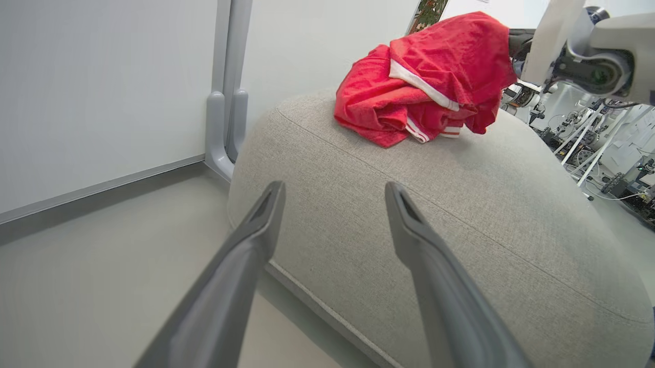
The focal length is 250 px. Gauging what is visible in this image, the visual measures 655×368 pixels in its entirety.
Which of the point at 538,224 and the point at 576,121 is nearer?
the point at 538,224

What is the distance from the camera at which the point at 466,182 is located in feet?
0.97

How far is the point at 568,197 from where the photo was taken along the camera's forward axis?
0.33 metres

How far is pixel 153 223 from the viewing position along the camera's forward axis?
52.9 centimetres

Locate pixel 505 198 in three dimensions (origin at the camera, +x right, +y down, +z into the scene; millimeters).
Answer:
(208, 3, 287)

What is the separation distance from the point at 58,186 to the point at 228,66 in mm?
401

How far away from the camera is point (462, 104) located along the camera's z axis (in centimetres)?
29.1

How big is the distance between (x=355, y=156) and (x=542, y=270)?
0.750 feet

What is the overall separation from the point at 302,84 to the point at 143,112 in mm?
468

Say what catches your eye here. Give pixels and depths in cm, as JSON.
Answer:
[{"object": "grey post", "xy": [227, 102], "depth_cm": 60.8}, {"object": "red clothing", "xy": [429, 81], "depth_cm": 29.6}, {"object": "seat", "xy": [471, 252], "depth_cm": 25.8}]

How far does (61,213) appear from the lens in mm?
474

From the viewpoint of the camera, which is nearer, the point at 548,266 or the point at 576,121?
the point at 548,266

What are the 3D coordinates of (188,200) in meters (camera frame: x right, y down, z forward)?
(-0.349, 0.010, 0.613)

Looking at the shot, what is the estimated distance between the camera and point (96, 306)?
37.7 centimetres

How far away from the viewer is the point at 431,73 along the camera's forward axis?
29.8cm

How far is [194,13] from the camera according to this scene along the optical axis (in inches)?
17.17

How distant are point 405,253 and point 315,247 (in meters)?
0.26

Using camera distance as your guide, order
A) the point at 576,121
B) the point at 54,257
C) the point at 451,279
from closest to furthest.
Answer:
1. the point at 451,279
2. the point at 54,257
3. the point at 576,121
